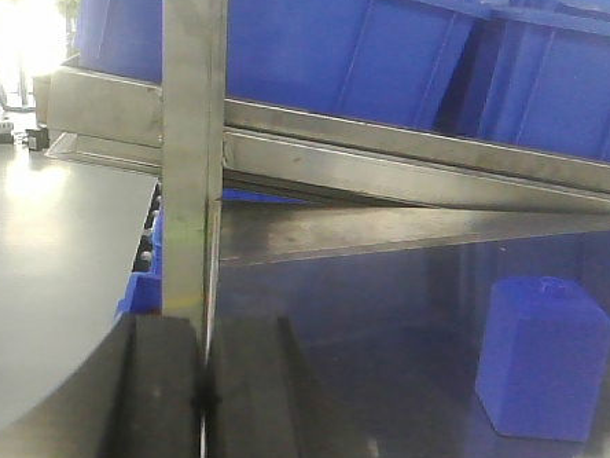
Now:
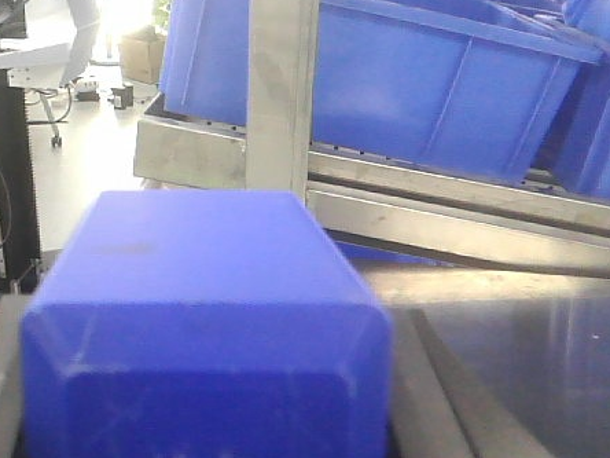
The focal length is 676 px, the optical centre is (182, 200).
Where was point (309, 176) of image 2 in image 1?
[226, 123]
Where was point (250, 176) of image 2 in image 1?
[167, 122]
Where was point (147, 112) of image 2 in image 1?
[62, 66]
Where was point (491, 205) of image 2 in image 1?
[399, 150]
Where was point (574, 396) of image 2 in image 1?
[490, 287]
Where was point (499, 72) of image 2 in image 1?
[400, 27]
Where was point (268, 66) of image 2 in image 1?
[182, 1]
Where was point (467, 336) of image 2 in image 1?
[386, 250]
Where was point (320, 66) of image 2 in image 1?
[233, 20]
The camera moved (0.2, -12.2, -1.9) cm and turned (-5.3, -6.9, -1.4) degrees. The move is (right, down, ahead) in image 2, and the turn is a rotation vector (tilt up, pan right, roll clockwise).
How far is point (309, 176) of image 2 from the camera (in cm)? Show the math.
Same point in image 1: (226, 123)
Lens distortion: small
Without the rotation = (226, 123) rotated by (5.3, 6.9, 1.4) degrees = (313, 59)
Parallax in y = 59 - 176 = -117 px
Pixels from centre = 59 - 200 = -141 px
Depth = (focal length * move down - pixels from centre * move ahead) / parallax = (676 * (-12.2) - (-141) * (-1.9)) / (-117) = (-8247.2 - 267.9) / (-117) = -8515.1 / (-117) = 72.8 cm
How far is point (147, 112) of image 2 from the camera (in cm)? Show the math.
Same point in image 1: (62, 66)
Lens distortion: small
Without the rotation = (62, 66) rotated by (5.3, 6.9, 1.4) degrees = (147, 0)
Parallax in y = 0 - 112 = -112 px
Pixels from centre = 0 - 200 = -200 px
Depth = (focal length * move down - pixels from centre * move ahead) / parallax = (676 * (-12.2) - (-200) * (-1.9)) / (-112) = (-8247.2 - 380) / (-112) = -8627.2 / (-112) = 77.0 cm
